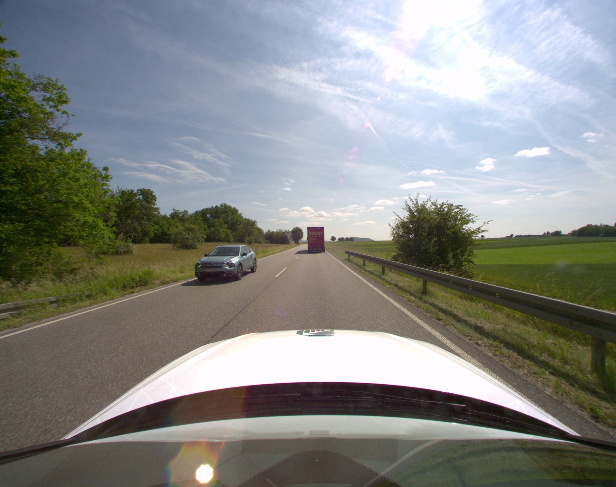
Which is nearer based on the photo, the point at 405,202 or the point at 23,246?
the point at 23,246

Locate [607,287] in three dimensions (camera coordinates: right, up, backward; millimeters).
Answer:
(19746, -2974, -15428)

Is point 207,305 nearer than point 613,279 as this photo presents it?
Yes

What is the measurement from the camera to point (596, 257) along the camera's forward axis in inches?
1561

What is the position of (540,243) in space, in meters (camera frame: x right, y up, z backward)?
(73.01, -0.42, -73.80)

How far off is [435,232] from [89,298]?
17.0m

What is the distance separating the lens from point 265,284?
28.4 feet

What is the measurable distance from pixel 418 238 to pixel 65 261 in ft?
67.8

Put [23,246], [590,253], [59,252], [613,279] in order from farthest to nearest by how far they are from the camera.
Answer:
[590,253] > [613,279] > [59,252] > [23,246]

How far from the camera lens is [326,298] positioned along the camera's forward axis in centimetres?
635

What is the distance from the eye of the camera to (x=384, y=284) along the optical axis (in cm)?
820

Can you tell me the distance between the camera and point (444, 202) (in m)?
15.3

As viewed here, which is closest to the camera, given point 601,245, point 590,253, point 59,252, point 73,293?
point 73,293

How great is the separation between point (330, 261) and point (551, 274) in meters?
19.9

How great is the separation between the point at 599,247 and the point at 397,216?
7768 centimetres

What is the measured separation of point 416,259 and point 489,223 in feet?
18.3

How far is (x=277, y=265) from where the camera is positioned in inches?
661

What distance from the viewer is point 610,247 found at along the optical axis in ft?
182

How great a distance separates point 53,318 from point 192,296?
111 inches

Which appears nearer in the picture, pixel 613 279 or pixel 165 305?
pixel 165 305

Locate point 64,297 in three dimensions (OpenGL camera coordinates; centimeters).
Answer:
(-633, -140, -589)

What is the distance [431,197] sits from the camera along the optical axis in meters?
14.6

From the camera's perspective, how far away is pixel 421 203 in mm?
17664
